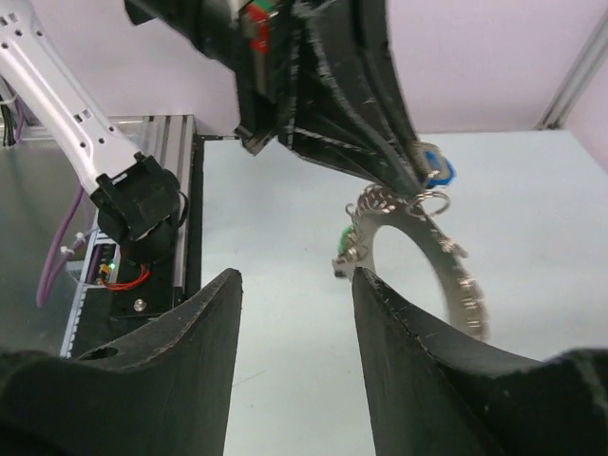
the surface at (x=510, y=290) z-depth: 55 centimetres
Euclidean distance the surface at (x=379, y=262) to the surface at (x=510, y=290): 18 centimetres
depth at the surface at (x=408, y=247): 59 centimetres
the surface at (x=370, y=72) camera range: 18 centimetres
the surface at (x=585, y=50) depth value: 74 centimetres
range to the surface at (x=389, y=378): 9 centimetres
viewer distance to the surface at (x=526, y=116): 85 centimetres
